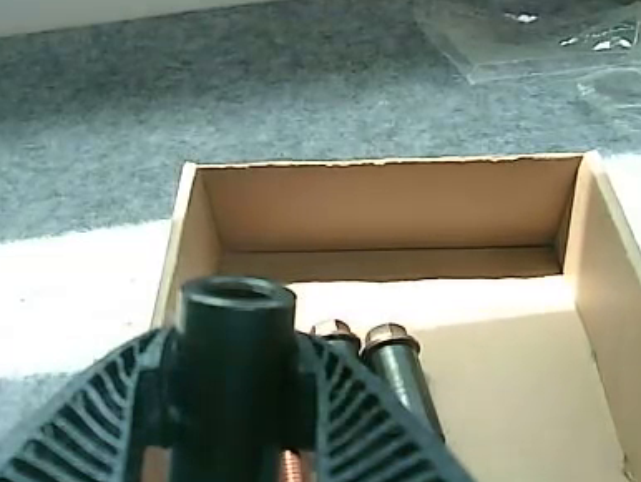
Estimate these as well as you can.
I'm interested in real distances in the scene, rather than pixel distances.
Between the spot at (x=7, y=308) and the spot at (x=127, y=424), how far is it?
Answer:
22.3 centimeters.
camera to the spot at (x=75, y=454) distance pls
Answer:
9.5 centimeters.
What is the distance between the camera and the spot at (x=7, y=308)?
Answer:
29.9 centimeters.
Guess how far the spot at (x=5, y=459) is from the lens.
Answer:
8.9 centimeters.
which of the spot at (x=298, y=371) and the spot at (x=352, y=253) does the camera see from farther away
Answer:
The spot at (x=352, y=253).
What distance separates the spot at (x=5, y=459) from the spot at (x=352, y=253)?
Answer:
23.1 centimeters.
